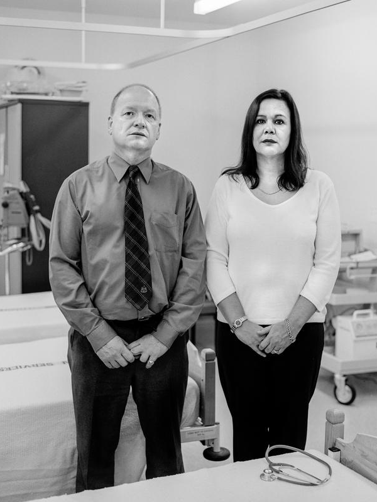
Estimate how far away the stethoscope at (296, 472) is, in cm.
155.4
